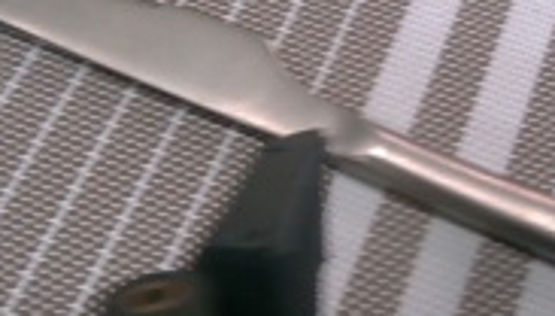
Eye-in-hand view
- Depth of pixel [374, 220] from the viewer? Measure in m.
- 0.138 metres, roughly.
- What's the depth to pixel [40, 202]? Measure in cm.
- 15.0 centimetres, roughly.
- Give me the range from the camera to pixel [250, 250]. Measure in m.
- Its depth is about 0.072 metres.
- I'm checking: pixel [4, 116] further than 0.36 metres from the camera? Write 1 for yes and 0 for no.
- 0
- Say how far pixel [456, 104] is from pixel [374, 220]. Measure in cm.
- Somewhere around 3.2 centimetres.
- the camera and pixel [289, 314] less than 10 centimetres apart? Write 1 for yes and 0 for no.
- 1
